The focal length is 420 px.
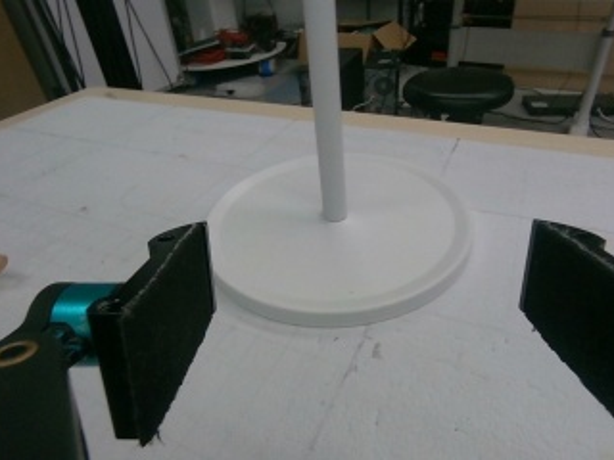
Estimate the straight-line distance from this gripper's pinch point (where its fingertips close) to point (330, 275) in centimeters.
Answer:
16.3

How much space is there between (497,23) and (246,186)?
2.00m

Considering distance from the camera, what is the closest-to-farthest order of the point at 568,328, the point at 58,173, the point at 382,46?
the point at 568,328 < the point at 58,173 < the point at 382,46

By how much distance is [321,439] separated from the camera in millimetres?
199

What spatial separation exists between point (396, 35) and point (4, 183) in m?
2.65

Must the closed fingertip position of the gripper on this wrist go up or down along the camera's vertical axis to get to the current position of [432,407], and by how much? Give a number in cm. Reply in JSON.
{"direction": "down", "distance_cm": 8.1}

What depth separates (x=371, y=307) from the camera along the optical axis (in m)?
0.25

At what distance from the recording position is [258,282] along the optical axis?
0.899 ft

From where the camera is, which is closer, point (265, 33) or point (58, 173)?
point (58, 173)

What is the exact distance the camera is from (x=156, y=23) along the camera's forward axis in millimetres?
2436

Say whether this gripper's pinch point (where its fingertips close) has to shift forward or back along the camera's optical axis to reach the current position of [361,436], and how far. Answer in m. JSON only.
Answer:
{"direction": "forward", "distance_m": 0.086}

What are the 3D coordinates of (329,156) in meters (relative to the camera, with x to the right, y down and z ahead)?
(0.016, -0.052, 0.291)

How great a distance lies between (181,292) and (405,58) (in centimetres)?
300.6

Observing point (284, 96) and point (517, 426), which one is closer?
point (517, 426)

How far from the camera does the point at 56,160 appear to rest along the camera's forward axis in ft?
1.62

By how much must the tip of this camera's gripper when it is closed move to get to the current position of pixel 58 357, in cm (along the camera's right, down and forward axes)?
(-4.8, 1.0, -5.3)

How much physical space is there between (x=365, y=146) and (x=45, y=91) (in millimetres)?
2036

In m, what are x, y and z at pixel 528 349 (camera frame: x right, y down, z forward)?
(0.123, 0.067, 0.226)

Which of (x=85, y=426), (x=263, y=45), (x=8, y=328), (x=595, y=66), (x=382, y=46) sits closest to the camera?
(x=85, y=426)

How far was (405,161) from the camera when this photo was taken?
385mm

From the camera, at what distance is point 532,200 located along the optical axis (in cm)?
33.7

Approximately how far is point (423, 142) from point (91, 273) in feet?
1.10

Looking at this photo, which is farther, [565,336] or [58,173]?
[58,173]

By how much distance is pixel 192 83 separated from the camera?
9.940 feet

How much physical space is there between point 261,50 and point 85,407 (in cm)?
328.0

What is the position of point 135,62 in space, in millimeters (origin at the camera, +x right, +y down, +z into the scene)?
(-614, -602, 1511)

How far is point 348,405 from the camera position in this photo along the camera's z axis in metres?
0.21
